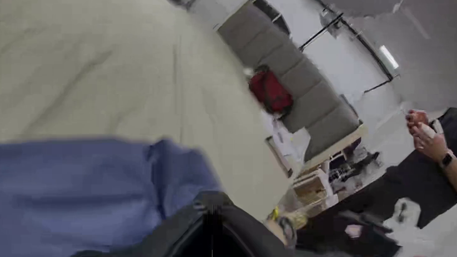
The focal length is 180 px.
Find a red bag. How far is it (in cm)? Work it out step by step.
Pixel: (270, 93)
Edge pixels: (254, 73), (287, 113)
Size in pixels = √((287 - 254)² + (113 - 73)²) = 52 px
Real size ≈ 27.2 cm
Depth = focal length · real size / size in pixels = 180 · 27.2 / 52 = 94.2 cm
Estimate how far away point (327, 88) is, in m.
0.812
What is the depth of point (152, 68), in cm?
34.5
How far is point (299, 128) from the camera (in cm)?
88.5
